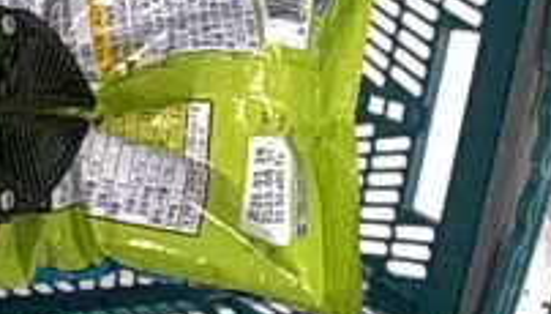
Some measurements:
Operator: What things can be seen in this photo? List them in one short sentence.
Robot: There is a shiny bag with printed labels, a basket with slotted sides, and part of a gripper.
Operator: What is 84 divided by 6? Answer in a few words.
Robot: It is 14.
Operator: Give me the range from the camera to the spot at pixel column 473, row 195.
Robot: 29.7 cm.
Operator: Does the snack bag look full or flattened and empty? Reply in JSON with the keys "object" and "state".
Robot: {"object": "snack bag", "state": "full"}
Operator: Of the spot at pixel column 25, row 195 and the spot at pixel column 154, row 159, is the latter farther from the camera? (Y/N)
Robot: Y.
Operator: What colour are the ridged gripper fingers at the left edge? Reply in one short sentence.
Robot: The gripper fingers are black.
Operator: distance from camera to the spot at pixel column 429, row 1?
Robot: 31.6 cm.
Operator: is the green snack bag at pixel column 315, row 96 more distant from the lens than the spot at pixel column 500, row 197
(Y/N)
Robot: N.
